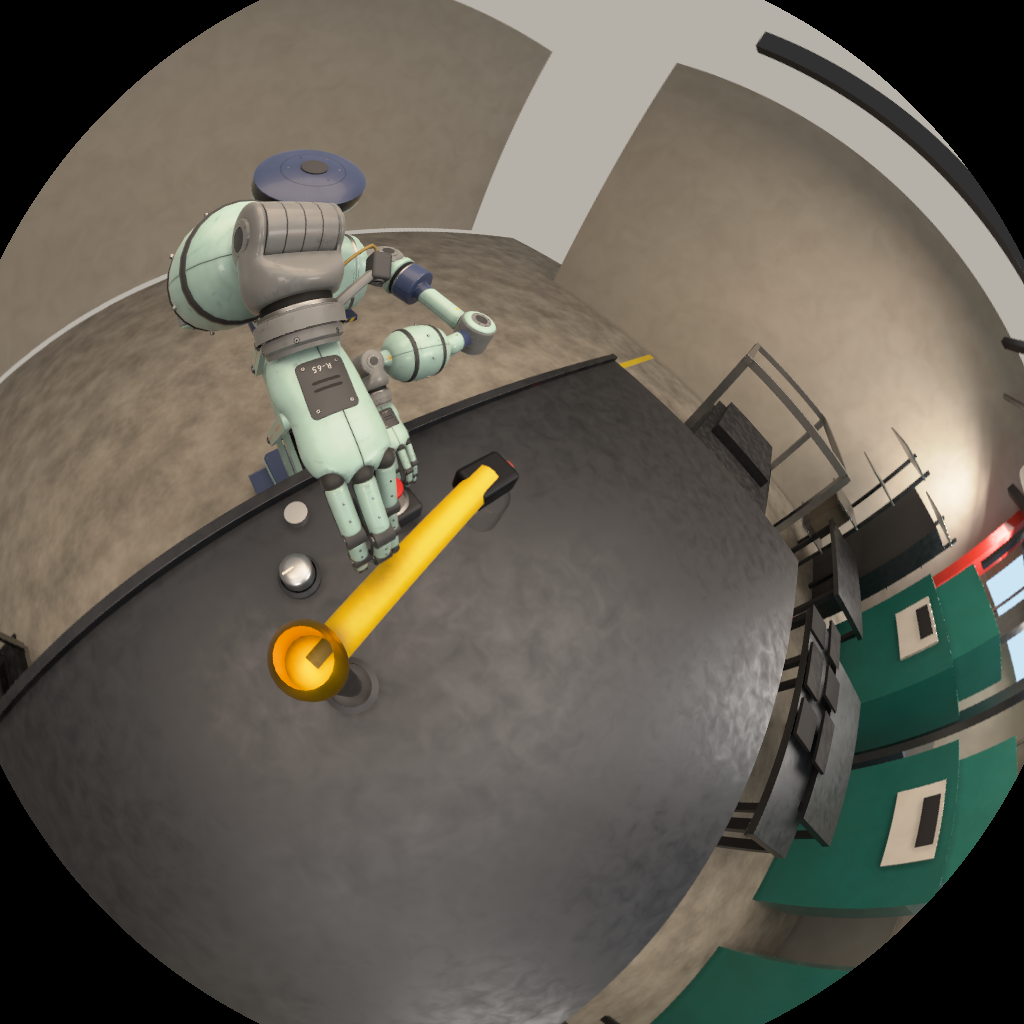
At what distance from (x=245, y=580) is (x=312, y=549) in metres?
0.156

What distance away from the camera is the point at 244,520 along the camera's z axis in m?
0.559

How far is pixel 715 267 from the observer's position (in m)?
2.916

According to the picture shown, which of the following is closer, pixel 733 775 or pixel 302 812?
pixel 302 812

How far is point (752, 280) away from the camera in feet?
8.861

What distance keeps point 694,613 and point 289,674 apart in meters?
0.968

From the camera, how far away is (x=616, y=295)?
3992mm

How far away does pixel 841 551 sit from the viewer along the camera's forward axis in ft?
7.152

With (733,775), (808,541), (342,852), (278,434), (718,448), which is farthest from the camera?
(808,541)

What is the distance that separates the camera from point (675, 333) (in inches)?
147.93

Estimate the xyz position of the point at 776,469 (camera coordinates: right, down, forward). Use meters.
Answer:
(3.542, -0.569, 3.638)

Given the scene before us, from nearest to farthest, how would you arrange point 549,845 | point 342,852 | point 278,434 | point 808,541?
point 342,852, point 549,845, point 278,434, point 808,541

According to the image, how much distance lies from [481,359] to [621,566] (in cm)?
229.2

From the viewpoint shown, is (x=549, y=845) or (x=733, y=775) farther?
(x=733, y=775)

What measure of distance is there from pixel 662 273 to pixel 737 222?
128.3 centimetres

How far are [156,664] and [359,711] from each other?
1.401 feet

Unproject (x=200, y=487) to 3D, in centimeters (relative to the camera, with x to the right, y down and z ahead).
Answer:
(-162.4, -12.8, 127.2)

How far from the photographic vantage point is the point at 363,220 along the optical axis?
3.640 m

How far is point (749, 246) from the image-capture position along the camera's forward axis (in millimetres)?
2473

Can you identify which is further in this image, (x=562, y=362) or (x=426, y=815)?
(x=562, y=362)

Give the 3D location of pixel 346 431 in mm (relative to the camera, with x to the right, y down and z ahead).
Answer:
(-103, -50, 194)

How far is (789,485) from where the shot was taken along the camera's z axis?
3.582 metres

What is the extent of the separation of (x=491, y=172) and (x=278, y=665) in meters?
7.474
